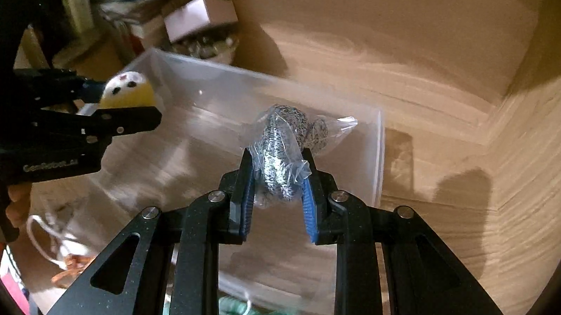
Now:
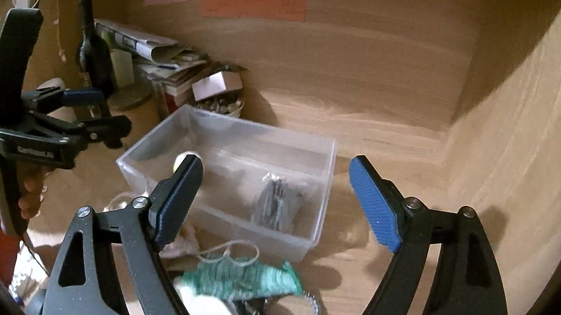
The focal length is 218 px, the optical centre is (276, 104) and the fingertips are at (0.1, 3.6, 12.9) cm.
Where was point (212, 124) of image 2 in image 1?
[192, 74]
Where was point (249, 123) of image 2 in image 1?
[246, 73]
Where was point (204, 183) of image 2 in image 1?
[190, 155]
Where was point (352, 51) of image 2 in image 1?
out of view
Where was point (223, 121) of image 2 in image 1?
[208, 70]
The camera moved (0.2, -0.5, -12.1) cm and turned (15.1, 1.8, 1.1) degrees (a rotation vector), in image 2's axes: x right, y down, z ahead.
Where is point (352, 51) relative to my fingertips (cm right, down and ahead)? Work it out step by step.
In image 1: out of view, so can't triangulate
Depth by eye ≈ 33.5 cm
Right of the camera ≈ 12.5 cm
Down from the camera ≈ -8.7 cm
From the fingertips = (right, down, depth) − fingertips = (12.5, -8.7, 33.5) − (0.1, 3.6, 12.9) = (12.4, -12.3, 20.6) cm
Would closing now pinch that exact spot? no
